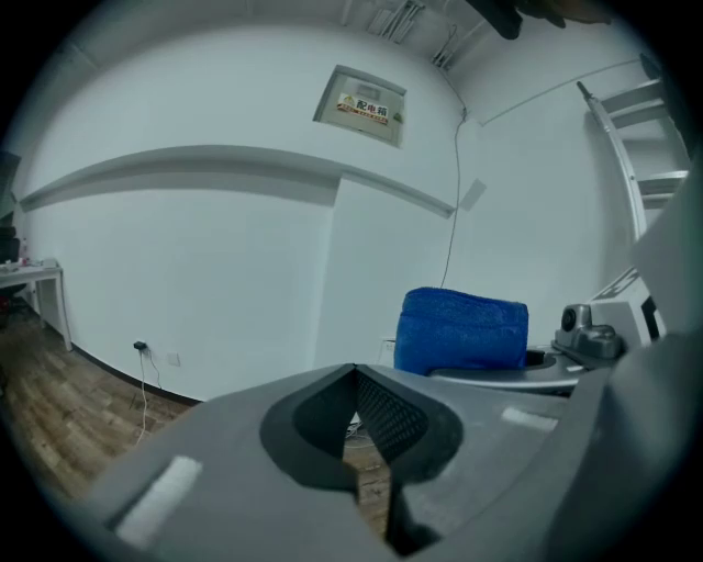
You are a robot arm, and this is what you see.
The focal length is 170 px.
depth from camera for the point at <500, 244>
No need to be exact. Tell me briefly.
Around 593 millimeters.
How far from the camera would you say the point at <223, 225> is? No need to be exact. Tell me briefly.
640 millimeters or so.
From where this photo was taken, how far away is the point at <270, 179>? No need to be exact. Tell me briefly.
Somewhere near 674 millimeters.
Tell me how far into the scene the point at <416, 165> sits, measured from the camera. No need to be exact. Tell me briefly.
I'd estimate 692 millimeters.
